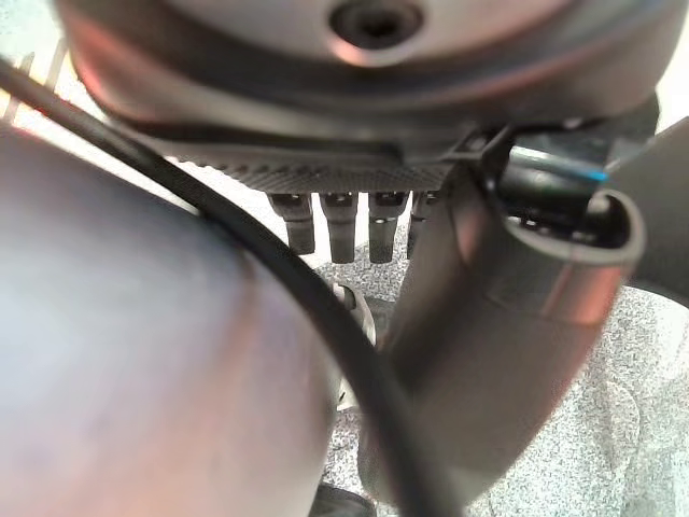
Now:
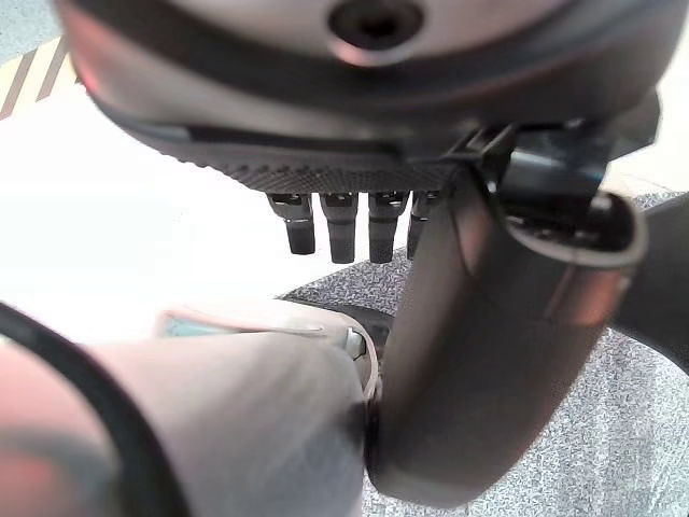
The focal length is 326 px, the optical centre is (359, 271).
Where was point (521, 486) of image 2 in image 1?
[540, 462]
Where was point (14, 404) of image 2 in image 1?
out of view
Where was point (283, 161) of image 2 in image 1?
on the gripper
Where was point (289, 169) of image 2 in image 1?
on the gripper
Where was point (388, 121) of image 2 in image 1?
on the gripper
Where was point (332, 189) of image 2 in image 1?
on the gripper
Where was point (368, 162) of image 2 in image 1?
on the gripper
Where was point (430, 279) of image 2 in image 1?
on the gripper
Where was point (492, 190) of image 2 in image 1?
on the gripper
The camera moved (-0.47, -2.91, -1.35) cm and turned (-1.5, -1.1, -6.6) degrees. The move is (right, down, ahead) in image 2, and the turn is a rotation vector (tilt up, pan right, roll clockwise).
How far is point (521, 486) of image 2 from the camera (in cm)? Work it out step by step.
Match in image 1: (540, 462)
Lens distortion: small
With the camera's turn undone = (540, 462) rotated by (1.5, 1.1, 6.6) degrees = (523, 472)
Parallax in y = 472 - 486 = -14 px
Pixels from centre = 472 - 271 = 201 px
Depth = (focal length * move down - pixels from centre * move ahead) / parallax = (326 * (-2.91) - 201 * (-1.35)) / (-14) = (-948.66 - (-271.35)) / (-14) = -677.31 / (-14) = 48.4 cm
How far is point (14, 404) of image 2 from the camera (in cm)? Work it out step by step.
Match in image 1: out of view, so can't triangulate
Depth by eye: about 7.5 cm
